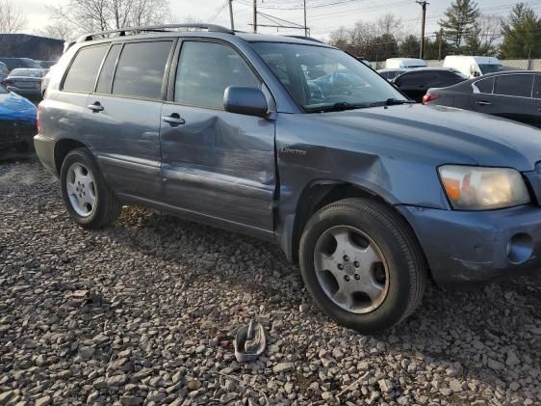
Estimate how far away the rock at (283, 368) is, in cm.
246.4
